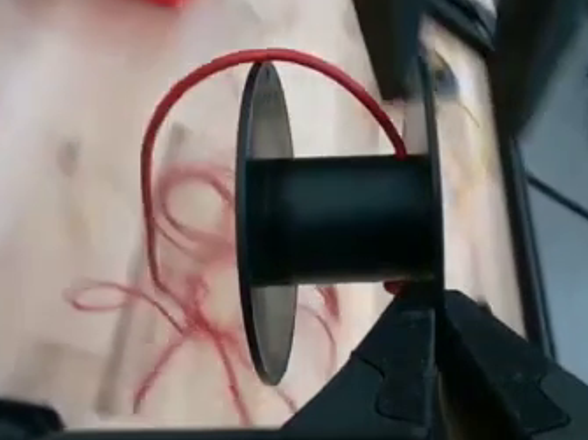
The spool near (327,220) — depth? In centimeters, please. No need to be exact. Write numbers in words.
eleven centimetres

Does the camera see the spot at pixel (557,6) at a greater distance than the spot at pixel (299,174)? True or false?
true

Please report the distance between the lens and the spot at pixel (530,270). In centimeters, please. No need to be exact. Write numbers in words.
fifty-four centimetres

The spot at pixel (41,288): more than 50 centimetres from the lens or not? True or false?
false

